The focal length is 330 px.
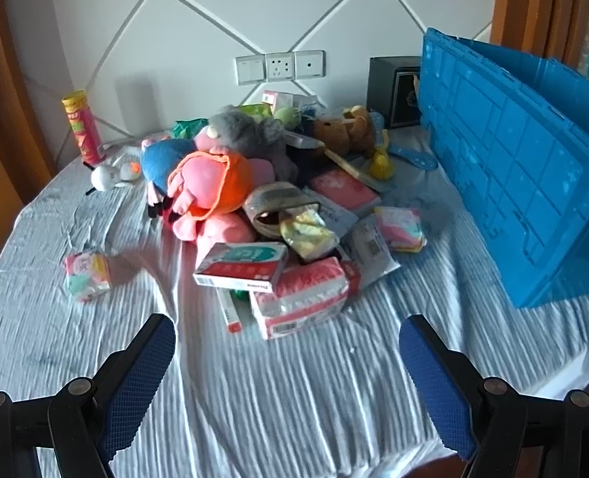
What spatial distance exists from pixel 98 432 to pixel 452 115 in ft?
2.146

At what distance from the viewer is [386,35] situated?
835 millimetres

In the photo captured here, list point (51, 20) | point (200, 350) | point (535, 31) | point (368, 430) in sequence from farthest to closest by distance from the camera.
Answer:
point (535, 31), point (51, 20), point (200, 350), point (368, 430)

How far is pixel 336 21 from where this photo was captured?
0.783 metres

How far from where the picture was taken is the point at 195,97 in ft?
2.794

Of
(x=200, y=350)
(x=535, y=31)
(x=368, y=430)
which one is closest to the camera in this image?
(x=368, y=430)

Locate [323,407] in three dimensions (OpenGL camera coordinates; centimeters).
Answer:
(3.6, -20.7, -36.7)

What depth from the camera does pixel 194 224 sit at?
0.489m

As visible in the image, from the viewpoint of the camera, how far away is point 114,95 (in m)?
0.773

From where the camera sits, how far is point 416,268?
1.679 feet

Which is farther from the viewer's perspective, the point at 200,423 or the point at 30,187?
the point at 30,187

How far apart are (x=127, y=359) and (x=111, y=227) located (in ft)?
1.956

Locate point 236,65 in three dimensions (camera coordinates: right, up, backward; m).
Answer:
(-0.160, 0.478, -0.810)

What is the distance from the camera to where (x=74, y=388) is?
2.73 inches

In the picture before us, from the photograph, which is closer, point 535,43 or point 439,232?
point 439,232

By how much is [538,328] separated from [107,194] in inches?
35.28

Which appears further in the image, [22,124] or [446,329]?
[22,124]

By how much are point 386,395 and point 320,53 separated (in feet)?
2.844

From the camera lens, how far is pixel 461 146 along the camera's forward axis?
1.722 ft

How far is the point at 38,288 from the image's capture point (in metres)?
0.481

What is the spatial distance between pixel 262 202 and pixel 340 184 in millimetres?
210

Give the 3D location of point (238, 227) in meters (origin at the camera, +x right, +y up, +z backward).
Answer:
(-0.082, 0.016, -0.483)

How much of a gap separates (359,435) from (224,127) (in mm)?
466
